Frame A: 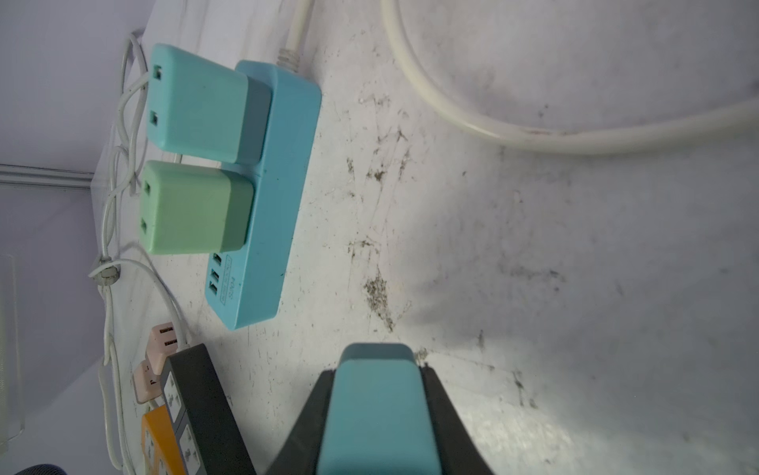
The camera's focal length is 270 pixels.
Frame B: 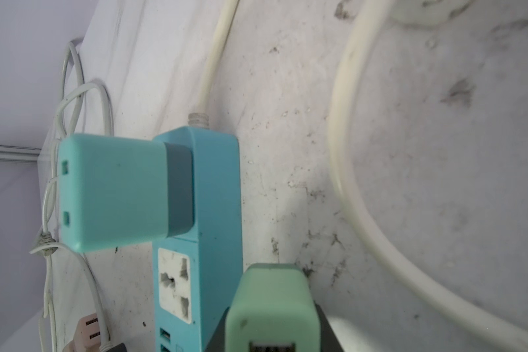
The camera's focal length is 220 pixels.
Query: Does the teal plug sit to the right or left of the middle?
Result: left
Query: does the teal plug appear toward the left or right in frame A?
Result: left
